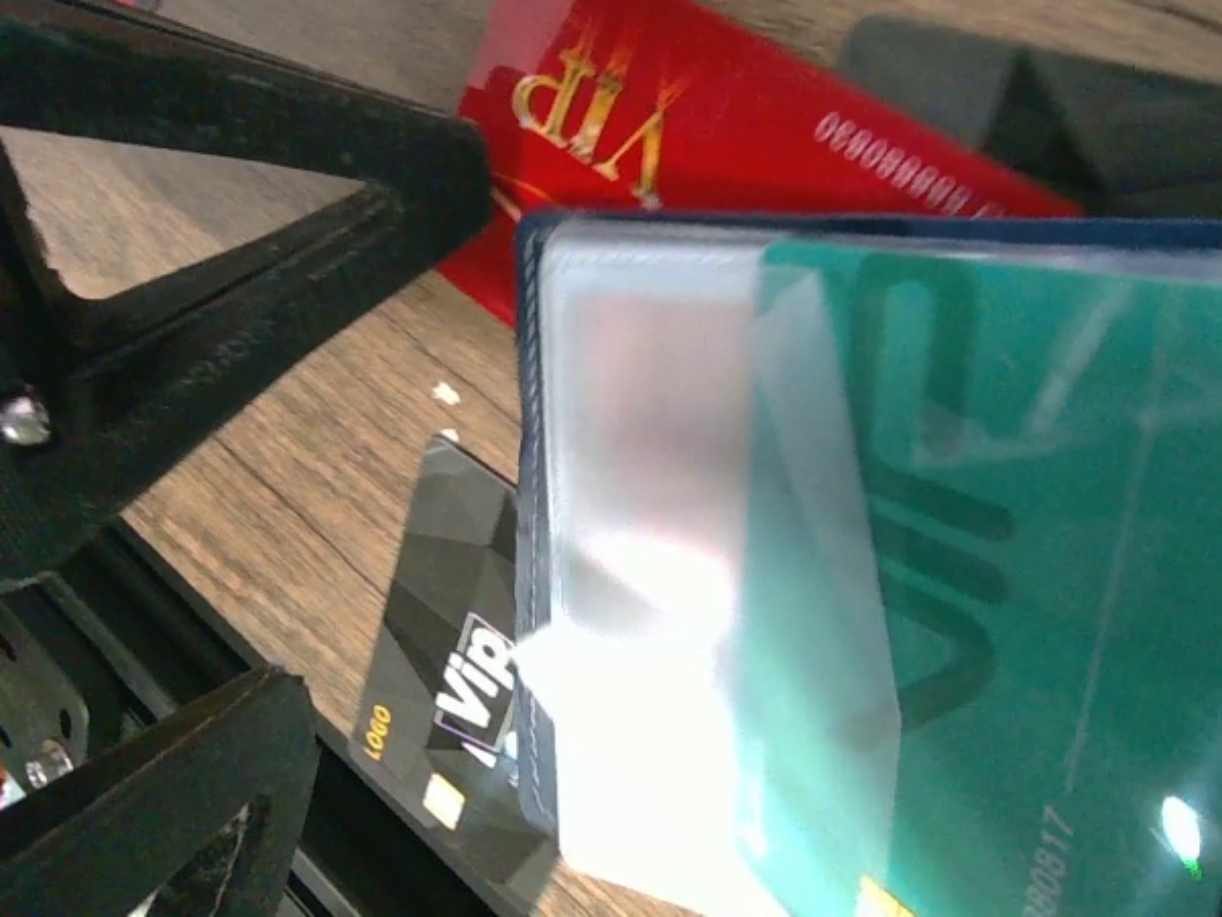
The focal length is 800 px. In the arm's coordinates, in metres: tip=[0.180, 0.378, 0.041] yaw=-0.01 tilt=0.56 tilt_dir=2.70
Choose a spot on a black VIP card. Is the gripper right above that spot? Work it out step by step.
Black VIP card: pixel (432, 739)
Spot straight below the gripper: (680, 695)
Offset right in the image ≈ -0.069 m
Offset up in the image ≈ -0.043 m
Image right, in the arm's axes = (cos(yaw), sin(yaw)) = (cos(-0.01), sin(-0.01)) = (1.000, -0.010)
Image up, in the arm's axes = (-sin(yaw), cos(yaw)) = (0.010, 1.000)
Move = offset right · image right + offset up · image up = -0.069 · (1.000, -0.010) + (-0.043) · (0.010, 1.000) = (-0.069, -0.042) m
New position = tip + move = (0.180, 0.378) + (-0.069, -0.042) = (0.111, 0.336) m
Length of the move = √((-0.069)² + (-0.042)²) = 0.081 m
Lined up (within 0.02 m)? 0.081 ≥ 0.02, so no
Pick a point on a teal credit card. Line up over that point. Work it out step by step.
Teal credit card: pixel (1060, 464)
Spot straight below the gripper: (680, 695)
Offset right in the image ≈ 0.040 m
Offset up in the image ≈ 0.036 m
Image right, in the arm's axes = (cos(yaw), sin(yaw)) = (cos(-0.01), sin(-0.01)) = (1.000, -0.010)
Image up, in the arm's axes = (-sin(yaw), cos(yaw)) = (0.010, 1.000)
Move = offset right · image right + offset up · image up = 0.040 · (1.000, -0.010) + 0.036 · (0.010, 1.000) = (0.040, 0.036) m
New position = tip + move = (0.180, 0.378) + (0.040, 0.036) = (0.220, 0.414) m
Length of the move = √(0.040² + 0.036²) = 0.054 m
Lined up before moving (within 0.02 m)? 0.054 ≥ 0.02, so no
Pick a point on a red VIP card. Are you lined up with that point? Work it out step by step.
Red VIP card: pixel (617, 94)
Spot straight below the gripper: (680, 695)
Offset right in the image ≈ -0.020 m
Offset up in the image ≈ 0.076 m
Image right, in the arm's axes = (cos(yaw), sin(yaw)) = (cos(-0.01), sin(-0.01)) = (1.000, -0.010)
Image up, in the arm's axes = (-sin(yaw), cos(yaw)) = (0.010, 1.000)
Move = offset right · image right + offset up · image up = -0.020 · (1.000, -0.010) + 0.076 · (0.010, 1.000) = (-0.019, 0.076) m
New position = tip + move = (0.180, 0.378) + (-0.019, 0.076) = (0.161, 0.454) m
Length of the move = √((-0.019)² + 0.076²) = 0.078 m
Lined up (within 0.02 m)? 0.078 ≥ 0.02, so no
